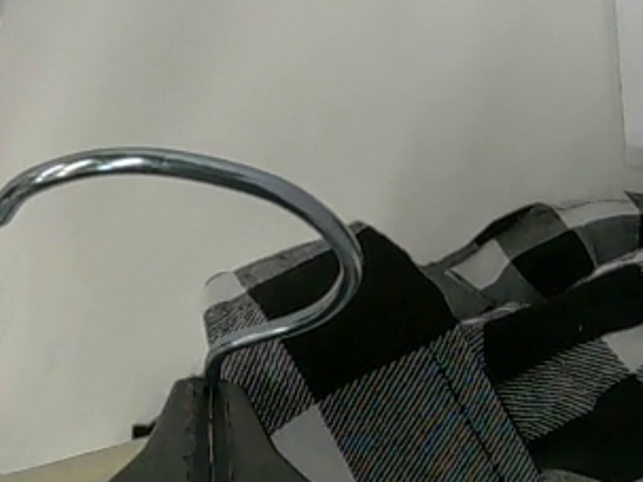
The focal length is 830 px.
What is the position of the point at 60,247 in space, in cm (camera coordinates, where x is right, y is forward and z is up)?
(-20.6, 63.6, -0.5)

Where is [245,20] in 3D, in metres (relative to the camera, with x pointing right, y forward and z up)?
(-0.058, 0.621, 0.163)

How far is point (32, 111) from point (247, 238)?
0.222m

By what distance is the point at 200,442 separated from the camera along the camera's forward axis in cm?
11.0

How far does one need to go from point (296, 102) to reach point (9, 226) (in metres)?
0.255

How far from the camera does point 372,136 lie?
578mm

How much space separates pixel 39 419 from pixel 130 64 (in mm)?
285

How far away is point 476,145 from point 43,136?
13.36 inches

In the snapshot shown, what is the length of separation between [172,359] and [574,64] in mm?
333

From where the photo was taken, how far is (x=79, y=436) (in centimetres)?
60.5

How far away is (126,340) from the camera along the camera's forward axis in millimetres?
607

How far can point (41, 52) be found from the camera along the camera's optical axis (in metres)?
0.671

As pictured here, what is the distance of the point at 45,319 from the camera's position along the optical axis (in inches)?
24.79

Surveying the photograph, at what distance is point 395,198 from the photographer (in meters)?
0.567

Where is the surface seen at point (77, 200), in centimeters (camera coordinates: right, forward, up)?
(-19.2, 63.8, 3.2)

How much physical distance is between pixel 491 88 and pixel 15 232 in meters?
0.377

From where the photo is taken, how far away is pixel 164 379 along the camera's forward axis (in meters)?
0.593

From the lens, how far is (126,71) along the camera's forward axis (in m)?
0.644

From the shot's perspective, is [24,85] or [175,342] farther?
[24,85]
